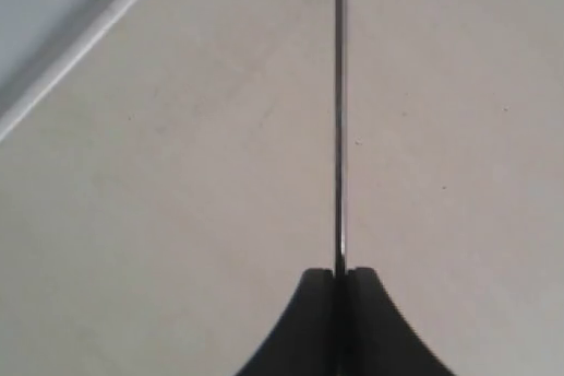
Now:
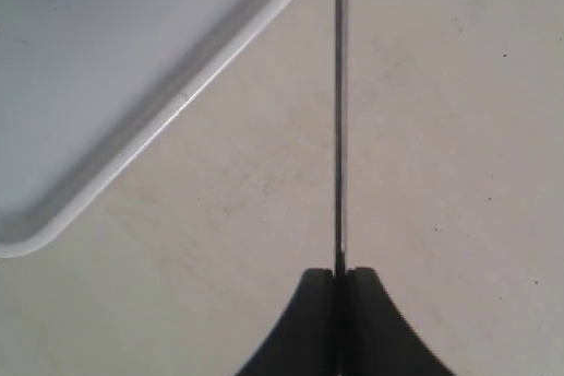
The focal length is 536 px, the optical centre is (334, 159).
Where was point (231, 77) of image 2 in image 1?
out of view
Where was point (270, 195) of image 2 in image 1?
[201, 114]
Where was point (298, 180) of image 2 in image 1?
[229, 101]
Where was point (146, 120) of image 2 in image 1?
[71, 37]
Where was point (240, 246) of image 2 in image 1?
[172, 164]
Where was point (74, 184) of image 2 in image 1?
out of view
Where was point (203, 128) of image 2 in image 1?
[131, 47]
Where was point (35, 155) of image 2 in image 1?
out of view
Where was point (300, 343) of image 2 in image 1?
on the gripper
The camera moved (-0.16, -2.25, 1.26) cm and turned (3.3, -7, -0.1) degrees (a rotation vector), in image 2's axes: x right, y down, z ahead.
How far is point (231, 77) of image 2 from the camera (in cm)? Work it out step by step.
In image 1: out of view, so can't triangulate
Estimated depth ~ 24.7 cm
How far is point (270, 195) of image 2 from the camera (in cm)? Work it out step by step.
In image 1: (201, 114)
Lens distortion: small
Without the rotation = (201, 114) rotated by (-3.3, 7, 0.1) degrees = (269, 145)
Parallax in y = 145 - 195 = -50 px
Pixels from centre = 145 - 159 = -14 px
Depth = (focal length * move down - pixels from centre * move ahead) / parallax = (536 * (-2.25) - (-14) * 1.26) / (-50) = (-1206 - (-17.64)) / (-50) = -1188.36 / (-50) = 23.8 cm
